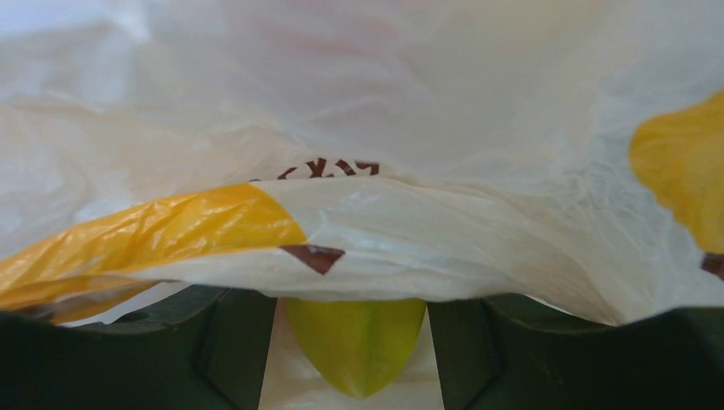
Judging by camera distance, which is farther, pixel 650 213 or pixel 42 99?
pixel 42 99

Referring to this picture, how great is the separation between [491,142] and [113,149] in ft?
0.647

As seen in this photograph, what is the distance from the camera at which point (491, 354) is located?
0.255ft

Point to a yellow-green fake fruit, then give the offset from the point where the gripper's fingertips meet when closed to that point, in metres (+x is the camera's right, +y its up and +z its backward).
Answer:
[359,329], offset (0.003, -0.023, 0.026)

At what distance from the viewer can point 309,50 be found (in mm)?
187

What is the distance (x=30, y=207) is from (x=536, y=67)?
0.274 m

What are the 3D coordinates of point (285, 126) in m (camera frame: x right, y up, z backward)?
(-0.037, 0.039, -0.187)

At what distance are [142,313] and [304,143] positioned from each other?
120 millimetres

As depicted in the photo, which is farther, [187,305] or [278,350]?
[278,350]

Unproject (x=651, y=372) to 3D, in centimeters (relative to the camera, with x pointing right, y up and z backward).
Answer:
(3.2, -1.9, -4.0)

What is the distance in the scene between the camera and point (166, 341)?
0.060 metres

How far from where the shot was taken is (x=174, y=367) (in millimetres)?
62

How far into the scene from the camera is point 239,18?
19.8 cm

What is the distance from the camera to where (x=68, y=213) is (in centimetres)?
19.5

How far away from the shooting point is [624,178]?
165 millimetres

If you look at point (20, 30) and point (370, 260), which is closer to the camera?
point (370, 260)

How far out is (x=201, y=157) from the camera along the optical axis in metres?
0.190

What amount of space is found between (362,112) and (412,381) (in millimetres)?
124
